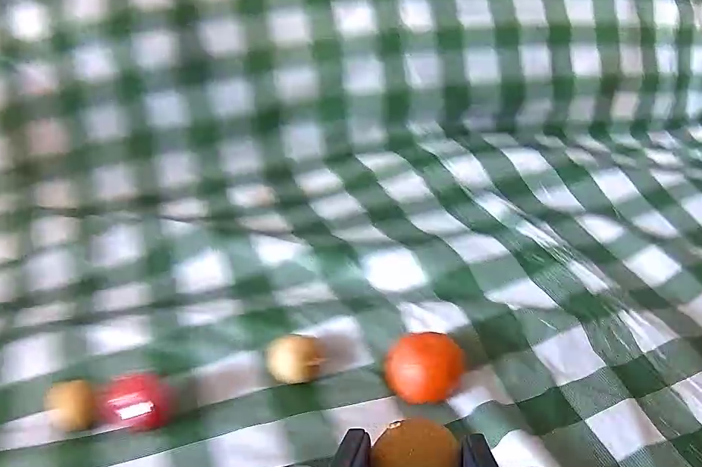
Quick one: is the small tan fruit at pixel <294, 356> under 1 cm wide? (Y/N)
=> N
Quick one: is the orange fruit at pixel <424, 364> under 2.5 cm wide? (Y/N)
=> N
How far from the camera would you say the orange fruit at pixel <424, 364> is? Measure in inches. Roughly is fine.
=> I'd estimate 11 in.
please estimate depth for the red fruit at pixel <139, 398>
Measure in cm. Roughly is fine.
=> 26 cm.
